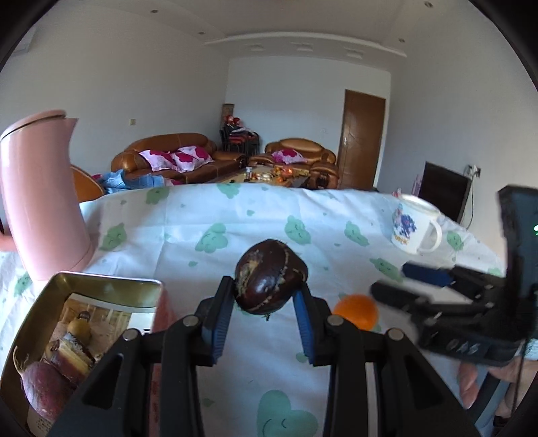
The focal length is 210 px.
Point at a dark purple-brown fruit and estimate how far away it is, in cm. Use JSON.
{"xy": [270, 276], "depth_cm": 9.8}
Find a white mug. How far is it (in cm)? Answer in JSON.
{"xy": [414, 229], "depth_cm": 30.8}
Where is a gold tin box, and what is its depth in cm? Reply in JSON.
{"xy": [100, 286], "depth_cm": 15.5}
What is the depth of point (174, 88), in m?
2.537
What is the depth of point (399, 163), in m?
2.780
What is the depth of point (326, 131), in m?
3.692
